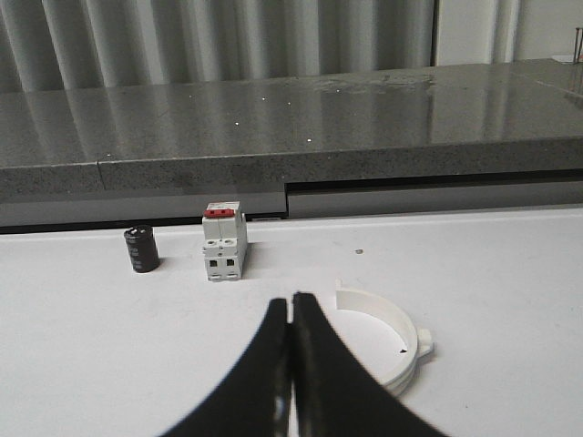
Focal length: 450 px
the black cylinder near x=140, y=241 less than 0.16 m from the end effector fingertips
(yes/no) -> No.
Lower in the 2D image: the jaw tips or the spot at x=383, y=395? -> The spot at x=383, y=395.
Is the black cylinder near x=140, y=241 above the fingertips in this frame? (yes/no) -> Yes.
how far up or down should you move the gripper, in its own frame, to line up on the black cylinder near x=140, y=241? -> Down 0.135 m.
